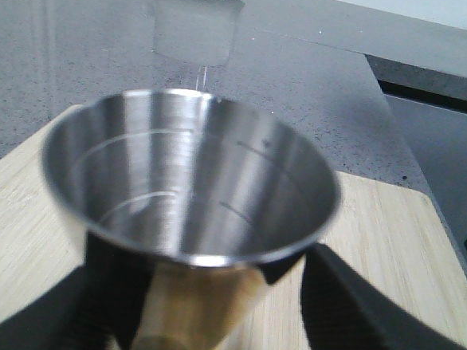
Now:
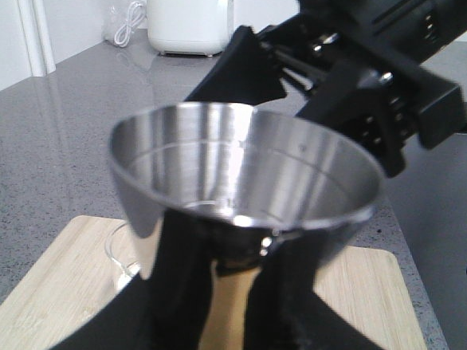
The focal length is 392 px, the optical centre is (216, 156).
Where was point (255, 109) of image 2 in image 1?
moved
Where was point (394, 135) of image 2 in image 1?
moved
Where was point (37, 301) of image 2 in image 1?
[27, 177]
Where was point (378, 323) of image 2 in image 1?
[417, 257]
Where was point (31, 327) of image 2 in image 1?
[19, 201]
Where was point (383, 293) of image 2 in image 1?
[420, 230]
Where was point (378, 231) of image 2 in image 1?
[404, 177]
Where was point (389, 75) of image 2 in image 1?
out of view
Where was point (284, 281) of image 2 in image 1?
on the gripper
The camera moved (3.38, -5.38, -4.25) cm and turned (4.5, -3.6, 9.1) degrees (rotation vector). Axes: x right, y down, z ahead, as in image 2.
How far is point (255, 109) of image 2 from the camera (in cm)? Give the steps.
Match in image 1: it moved, so can't triangulate
Estimated depth ≈ 8.8 cm
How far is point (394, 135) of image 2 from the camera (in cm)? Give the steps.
Match in image 1: it moved, so can't triangulate
Estimated depth ≈ 15.9 cm
